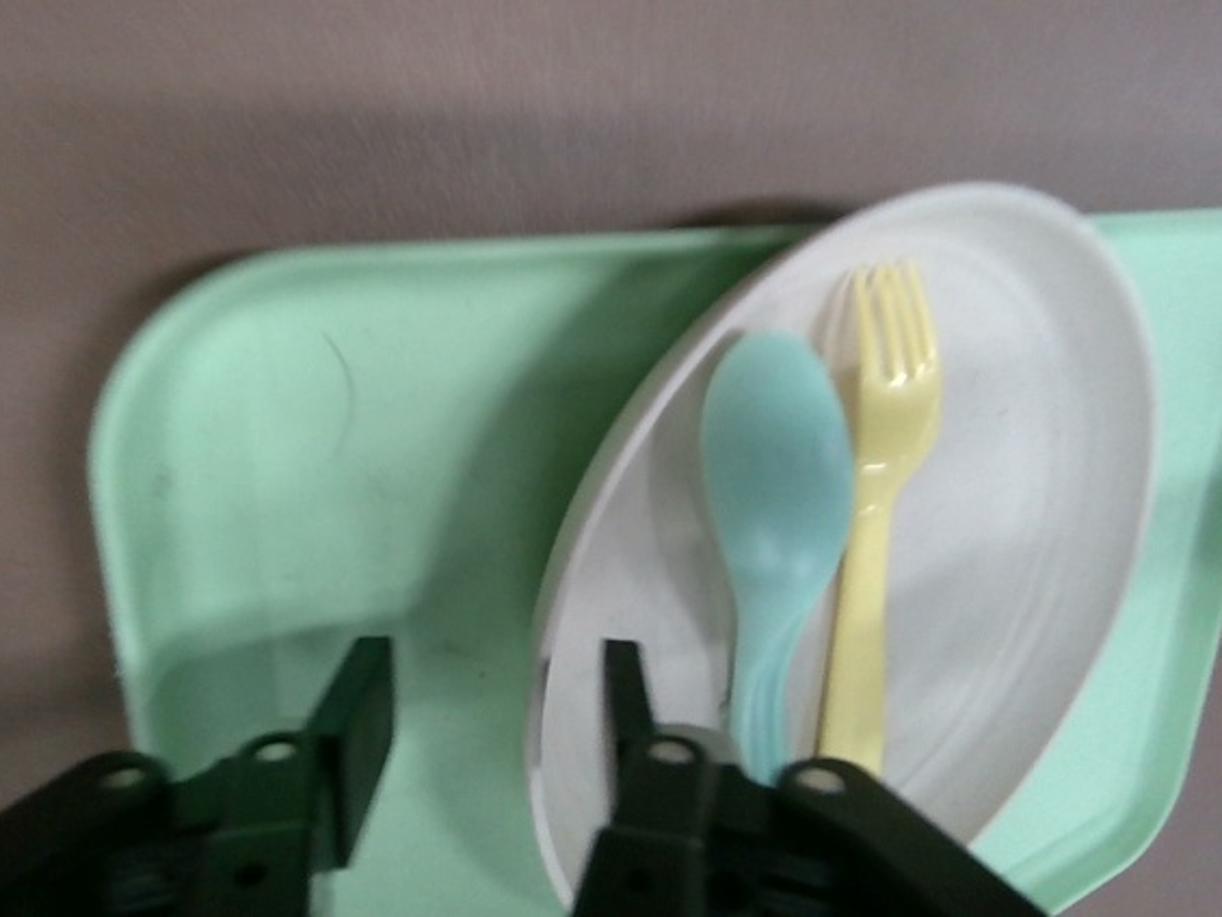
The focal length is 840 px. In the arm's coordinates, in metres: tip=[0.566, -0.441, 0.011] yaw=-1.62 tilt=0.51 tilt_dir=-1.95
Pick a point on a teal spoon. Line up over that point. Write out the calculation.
Teal spoon: at (773, 431)
Where the gripper would land: (494, 724)
Offset right in the image ≈ 0.064 m
Offset up in the image ≈ 0.051 m
Image right, in the arm's axes = (cos(yaw), sin(yaw)) = (cos(-1.62), sin(-1.62)) = (-0.049, -0.999)
Image up, in the arm's axes = (-sin(yaw), cos(yaw)) = (0.999, -0.049)
Move = offset right × image right + offset up × image up = 0.064 × (-0.049, -0.999) + 0.051 × (0.999, -0.049) = (0.048, -0.066) m
Goal = tip + move = (0.566, -0.441) + (0.048, -0.066) = (0.614, -0.507) m
Distance to move = √(0.048² + (-0.066)²) = 0.082 m
Lined up already (within 0.02 m)? 0.082 ≥ 0.02, so no
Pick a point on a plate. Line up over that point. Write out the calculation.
Plate: at (1019, 526)
Where the gripper would land: (494, 724)
Offset right in the image ≈ 0.169 m
Offset up in the image ≈ 0.005 m
Image right, in the arm's axes = (cos(yaw), sin(yaw)) = (cos(-1.62), sin(-1.62)) = (-0.049, -0.999)
Image up, in the arm's axes = (-sin(yaw), cos(yaw)) = (0.999, -0.049)
Move = offset right × image right + offset up × image up = 0.169 × (-0.049, -0.999) + 0.005 × (0.999, -0.049) = (-0.003, -0.169) m
Goal = tip + move = (0.566, -0.441) + (-0.003, -0.169) = (0.563, -0.610) m
Distance to move = √((-0.003)² + (-0.169)²) = 0.169 m
Lined up already (within 0.02 m)? 0.169 ≥ 0.02, so no
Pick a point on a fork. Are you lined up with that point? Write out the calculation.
Fork: at (898, 355)
Where the gripper would land: (494, 724)
Offset right in the image ≈ 0.104 m
Offset up in the image ≈ 0.063 m
Image right, in the arm's axes = (cos(yaw), sin(yaw)) = (cos(-1.62), sin(-1.62)) = (-0.049, -0.999)
Image up, in the arm's axes = (-sin(yaw), cos(yaw)) = (0.999, -0.049)
Move = offset right × image right + offset up × image up = 0.104 × (-0.049, -0.999) + 0.063 × (0.999, -0.049) = (0.058, -0.107) m
Goal = tip + move = (0.566, -0.441) + (0.058, -0.107) = (0.624, -0.548) m
Distance to move = √(0.058² + (-0.107)²) = 0.122 m
Lined up (within 0.02 m)? 0.122 ≥ 0.02, so no
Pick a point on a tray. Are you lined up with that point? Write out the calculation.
Tray: at (347, 440)
Where the gripper would land: (494, 724)
Offset right in the image ≈ -0.021 m
Offset up in the image ≈ 0.058 m
Image right, in the arm's axes = (cos(yaw), sin(yaw)) = (cos(-1.62), sin(-1.62)) = (-0.049, -0.999)
Image up, in the arm's axes = (-sin(yaw), cos(yaw)) = (0.999, -0.049)
Move = offset right × image right + offset up × image up = -0.021 × (-0.049, -0.999) + 0.058 × (0.999, -0.049) = (0.059, 0.018) m
Goal = tip + move = (0.566, -0.441) + (0.059, 0.018) = (0.625, -0.423) m
Distance to move = √(0.059² + 0.018²) = 0.062 m
Lined up (within 0.02 m)? 0.062 ≥ 0.02, so no
